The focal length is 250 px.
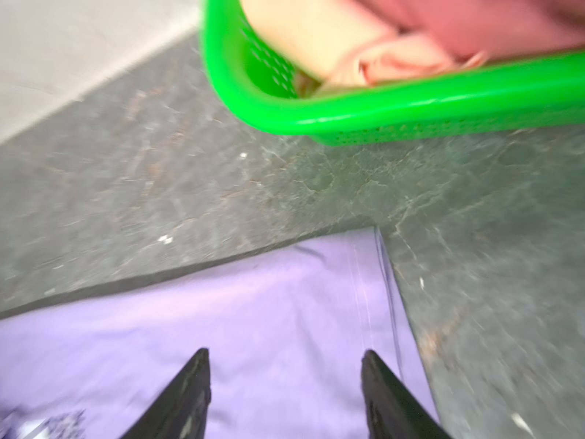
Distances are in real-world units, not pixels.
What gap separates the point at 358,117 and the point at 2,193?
0.484 meters

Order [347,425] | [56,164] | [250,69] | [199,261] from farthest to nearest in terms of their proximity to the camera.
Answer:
[56,164] → [199,261] → [347,425] → [250,69]

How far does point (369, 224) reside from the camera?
18.7 cm

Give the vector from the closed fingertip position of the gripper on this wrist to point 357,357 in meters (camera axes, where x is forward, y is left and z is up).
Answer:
(0.080, -0.049, -0.041)

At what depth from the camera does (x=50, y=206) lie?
29.6 centimetres

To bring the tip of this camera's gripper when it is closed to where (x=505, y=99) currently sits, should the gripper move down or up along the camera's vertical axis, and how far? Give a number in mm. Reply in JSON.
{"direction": "up", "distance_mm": 90}

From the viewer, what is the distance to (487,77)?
9.0 centimetres

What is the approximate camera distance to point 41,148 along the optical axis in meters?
0.320

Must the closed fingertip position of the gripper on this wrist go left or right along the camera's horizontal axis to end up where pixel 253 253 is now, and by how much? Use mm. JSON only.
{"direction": "left", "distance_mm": 30}

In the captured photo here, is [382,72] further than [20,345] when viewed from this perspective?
No

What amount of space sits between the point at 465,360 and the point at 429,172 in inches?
4.66

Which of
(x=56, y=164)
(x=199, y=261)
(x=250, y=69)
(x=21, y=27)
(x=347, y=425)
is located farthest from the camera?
(x=56, y=164)

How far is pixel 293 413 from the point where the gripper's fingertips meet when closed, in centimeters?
11.9

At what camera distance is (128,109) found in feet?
0.931

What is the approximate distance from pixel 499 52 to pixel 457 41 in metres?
0.016

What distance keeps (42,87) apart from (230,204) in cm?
32.8

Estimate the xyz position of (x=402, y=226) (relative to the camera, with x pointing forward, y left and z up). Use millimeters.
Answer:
(181, -80, -5)

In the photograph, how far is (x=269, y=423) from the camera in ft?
0.600

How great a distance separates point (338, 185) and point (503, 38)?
0.117 meters

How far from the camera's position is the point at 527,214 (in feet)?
0.530

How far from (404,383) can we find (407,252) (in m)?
0.080

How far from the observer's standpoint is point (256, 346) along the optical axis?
0.640 ft

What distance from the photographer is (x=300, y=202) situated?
206 mm

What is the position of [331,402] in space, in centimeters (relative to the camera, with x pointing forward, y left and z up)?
(17.4, -2.7, -12.1)

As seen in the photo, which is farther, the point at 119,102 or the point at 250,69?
the point at 119,102

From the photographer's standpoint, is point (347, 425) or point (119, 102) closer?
point (347, 425)

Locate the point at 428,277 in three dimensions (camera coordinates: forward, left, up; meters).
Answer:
(0.171, -0.093, -0.037)
